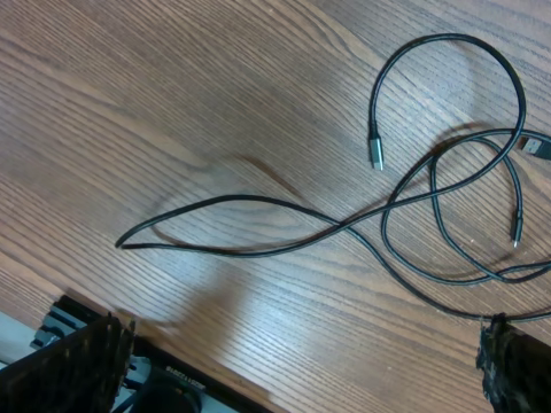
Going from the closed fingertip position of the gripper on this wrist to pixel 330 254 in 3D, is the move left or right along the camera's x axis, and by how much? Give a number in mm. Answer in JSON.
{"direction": "right", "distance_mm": 46}

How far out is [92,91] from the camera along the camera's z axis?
13.52 inches

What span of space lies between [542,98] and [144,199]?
1.208 feet

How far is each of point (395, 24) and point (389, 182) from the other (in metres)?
0.13

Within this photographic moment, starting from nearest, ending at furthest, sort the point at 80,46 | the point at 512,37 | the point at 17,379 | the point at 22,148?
1. the point at 17,379
2. the point at 512,37
3. the point at 80,46
4. the point at 22,148

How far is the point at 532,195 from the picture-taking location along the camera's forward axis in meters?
0.32

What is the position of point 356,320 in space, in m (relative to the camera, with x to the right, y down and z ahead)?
(0.084, 0.118, 0.377)

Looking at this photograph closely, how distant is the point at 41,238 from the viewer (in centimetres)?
39.2

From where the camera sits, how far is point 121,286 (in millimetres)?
397

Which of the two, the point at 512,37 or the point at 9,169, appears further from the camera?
the point at 9,169

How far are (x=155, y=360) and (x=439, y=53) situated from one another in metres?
0.39

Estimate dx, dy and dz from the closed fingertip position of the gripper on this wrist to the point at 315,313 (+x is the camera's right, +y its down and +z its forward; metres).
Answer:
(0.033, 0.076, 0.285)

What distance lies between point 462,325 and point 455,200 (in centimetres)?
13.5

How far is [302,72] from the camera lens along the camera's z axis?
316mm

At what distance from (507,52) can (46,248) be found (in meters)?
0.47

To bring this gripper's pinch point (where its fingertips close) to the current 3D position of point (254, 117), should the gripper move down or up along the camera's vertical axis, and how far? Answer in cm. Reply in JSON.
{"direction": "up", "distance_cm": 11.2}

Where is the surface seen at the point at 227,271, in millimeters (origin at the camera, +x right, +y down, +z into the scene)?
(-46, 65, 378)

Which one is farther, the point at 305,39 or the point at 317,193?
the point at 317,193

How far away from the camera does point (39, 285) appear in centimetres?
40.8

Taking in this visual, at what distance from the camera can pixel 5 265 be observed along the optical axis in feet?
1.33

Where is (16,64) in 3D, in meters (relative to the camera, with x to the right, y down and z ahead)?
(-0.225, -0.124, 0.345)

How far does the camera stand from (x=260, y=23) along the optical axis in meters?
0.31

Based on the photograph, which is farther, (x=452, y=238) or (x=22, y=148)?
(x=22, y=148)

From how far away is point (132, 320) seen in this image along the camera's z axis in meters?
0.41

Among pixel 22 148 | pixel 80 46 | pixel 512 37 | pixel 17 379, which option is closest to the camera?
pixel 17 379

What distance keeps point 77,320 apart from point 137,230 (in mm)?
115

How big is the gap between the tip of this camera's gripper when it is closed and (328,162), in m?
0.26
